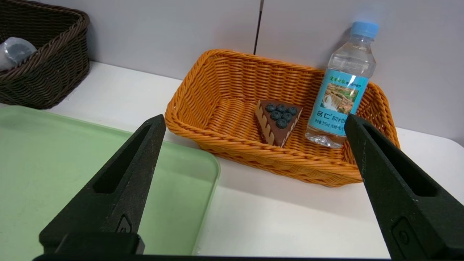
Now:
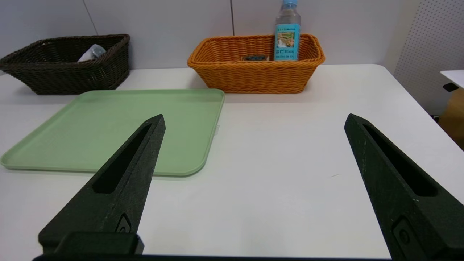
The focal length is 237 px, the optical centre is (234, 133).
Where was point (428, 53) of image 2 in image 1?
out of view
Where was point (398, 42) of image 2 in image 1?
out of view
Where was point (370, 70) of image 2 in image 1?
[444, 153]
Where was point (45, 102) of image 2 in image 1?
out of view
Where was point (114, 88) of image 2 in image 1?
[56, 104]
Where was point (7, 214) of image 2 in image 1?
out of view
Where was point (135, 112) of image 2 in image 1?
[71, 175]
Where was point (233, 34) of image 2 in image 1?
[254, 53]
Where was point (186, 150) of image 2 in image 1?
out of view
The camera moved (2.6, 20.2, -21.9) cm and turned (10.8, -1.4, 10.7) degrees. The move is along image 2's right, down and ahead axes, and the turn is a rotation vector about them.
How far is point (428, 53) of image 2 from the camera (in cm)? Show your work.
Match in image 1: out of view, so can't triangulate
Estimated depth: about 124.6 cm
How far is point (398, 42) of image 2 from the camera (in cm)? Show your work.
Match in image 1: out of view, so can't triangulate
Estimated depth: about 60.6 cm
